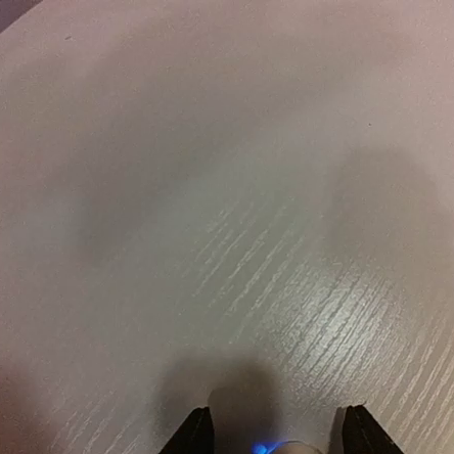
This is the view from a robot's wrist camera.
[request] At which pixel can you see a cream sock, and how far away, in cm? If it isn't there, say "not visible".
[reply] not visible
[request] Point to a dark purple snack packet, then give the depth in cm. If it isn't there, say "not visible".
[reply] not visible
